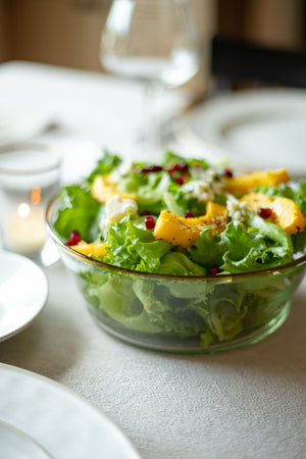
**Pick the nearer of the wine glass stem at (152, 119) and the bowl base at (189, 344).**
the bowl base

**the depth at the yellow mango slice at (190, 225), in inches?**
26.0 inches

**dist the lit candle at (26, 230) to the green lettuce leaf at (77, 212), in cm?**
8.6 centimeters

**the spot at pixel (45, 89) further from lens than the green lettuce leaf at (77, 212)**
yep

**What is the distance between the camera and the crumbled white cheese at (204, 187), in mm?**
709 millimeters

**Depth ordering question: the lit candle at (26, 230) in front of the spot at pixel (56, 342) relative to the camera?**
nope

